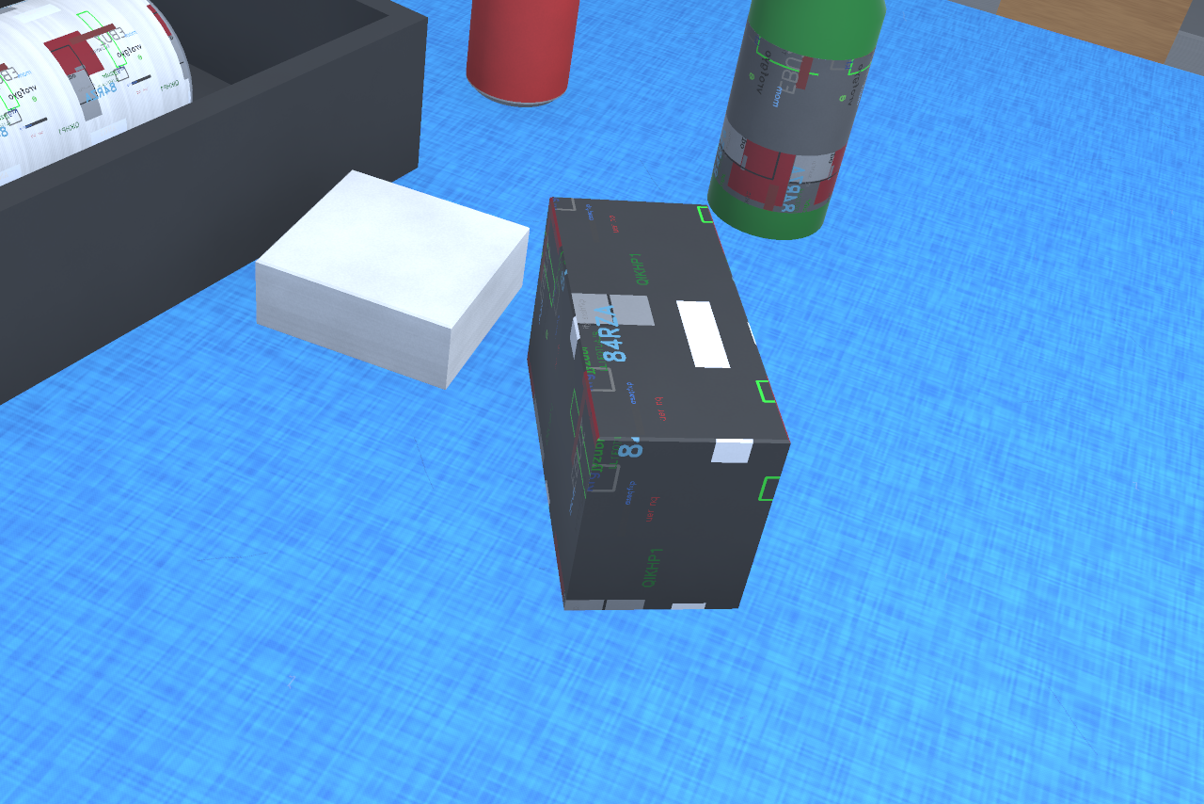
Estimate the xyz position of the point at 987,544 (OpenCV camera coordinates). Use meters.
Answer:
(0.141, 0.052, 0.497)

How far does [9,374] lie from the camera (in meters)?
0.474

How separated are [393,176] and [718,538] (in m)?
0.275

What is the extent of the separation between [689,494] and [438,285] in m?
0.153

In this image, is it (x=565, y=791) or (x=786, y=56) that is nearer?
(x=565, y=791)

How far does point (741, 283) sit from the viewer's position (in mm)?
601

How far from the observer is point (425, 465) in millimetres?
485

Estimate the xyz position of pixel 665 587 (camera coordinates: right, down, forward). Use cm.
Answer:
(2.1, 6.0, 44.2)

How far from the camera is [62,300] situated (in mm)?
479

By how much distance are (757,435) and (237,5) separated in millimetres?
368

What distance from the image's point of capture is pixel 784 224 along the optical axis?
627mm

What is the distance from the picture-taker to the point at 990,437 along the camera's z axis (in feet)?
1.787

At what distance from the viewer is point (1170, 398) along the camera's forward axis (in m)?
0.583

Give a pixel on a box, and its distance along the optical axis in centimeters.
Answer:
(392, 278), 51.5 centimeters

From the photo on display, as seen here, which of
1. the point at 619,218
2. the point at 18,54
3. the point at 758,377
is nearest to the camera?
the point at 758,377

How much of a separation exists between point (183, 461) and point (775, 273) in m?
0.275

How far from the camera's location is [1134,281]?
0.652m

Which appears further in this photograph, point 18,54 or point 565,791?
point 18,54
